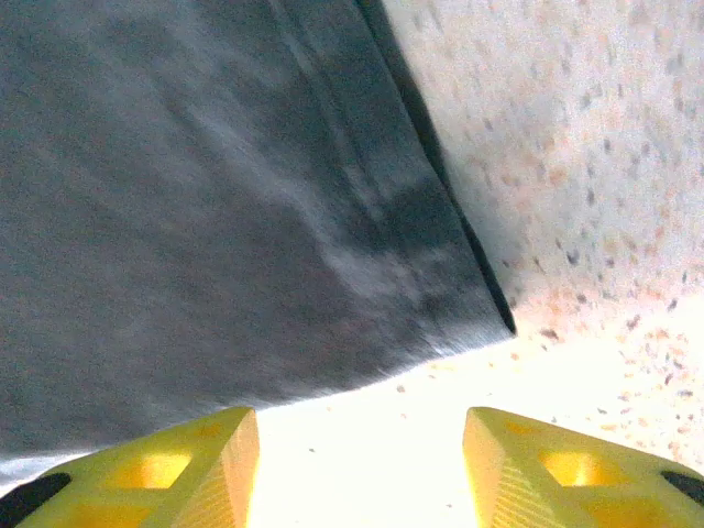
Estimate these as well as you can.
Please say distance from gripper finger tip until the grey fabric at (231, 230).
8.5 centimeters
